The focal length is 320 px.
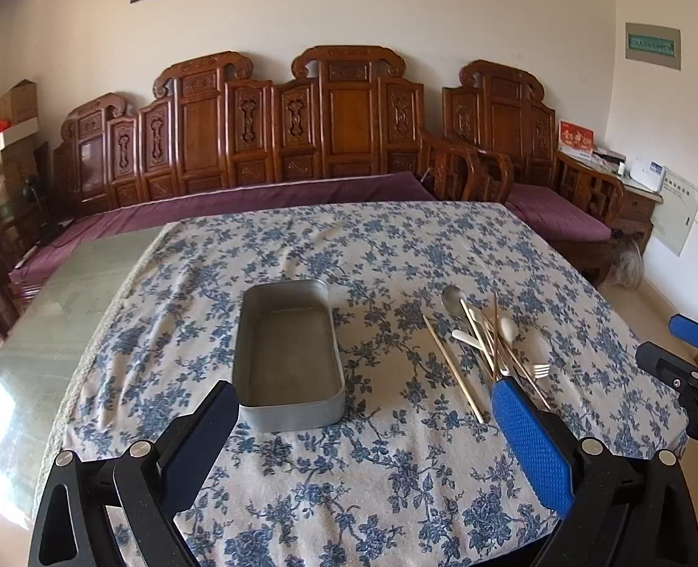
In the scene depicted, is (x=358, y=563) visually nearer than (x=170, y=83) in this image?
Yes

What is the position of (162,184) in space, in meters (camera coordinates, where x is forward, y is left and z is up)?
(1.309, 0.931, 0.494)

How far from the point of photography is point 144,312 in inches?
18.86

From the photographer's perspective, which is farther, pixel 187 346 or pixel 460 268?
pixel 460 268

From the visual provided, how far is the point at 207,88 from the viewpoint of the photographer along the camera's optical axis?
1161 mm

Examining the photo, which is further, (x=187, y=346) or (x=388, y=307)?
(x=388, y=307)

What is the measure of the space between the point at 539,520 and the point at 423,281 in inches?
16.55

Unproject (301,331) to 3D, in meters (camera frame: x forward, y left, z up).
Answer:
(0.446, 0.068, -0.068)

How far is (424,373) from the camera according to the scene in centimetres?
38.3

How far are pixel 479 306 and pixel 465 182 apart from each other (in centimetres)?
69.0

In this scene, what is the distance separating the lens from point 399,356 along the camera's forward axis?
0.408 metres

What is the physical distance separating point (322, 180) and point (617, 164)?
1.769m

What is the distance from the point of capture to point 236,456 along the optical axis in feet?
0.941

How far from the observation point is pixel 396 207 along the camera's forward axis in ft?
2.680

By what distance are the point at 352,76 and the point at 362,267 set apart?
112.2 centimetres

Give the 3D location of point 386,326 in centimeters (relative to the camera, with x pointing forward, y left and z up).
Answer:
(45.5, -5.5, -6.3)

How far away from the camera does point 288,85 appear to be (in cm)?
121.5

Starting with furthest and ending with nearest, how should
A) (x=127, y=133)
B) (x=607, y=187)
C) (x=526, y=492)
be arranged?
(x=127, y=133), (x=607, y=187), (x=526, y=492)

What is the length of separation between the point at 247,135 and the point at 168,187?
468mm

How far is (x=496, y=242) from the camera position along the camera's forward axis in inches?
26.42

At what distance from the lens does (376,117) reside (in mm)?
1300

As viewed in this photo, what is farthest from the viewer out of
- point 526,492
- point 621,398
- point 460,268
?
point 460,268

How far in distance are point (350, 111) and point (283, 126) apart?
0.309 m
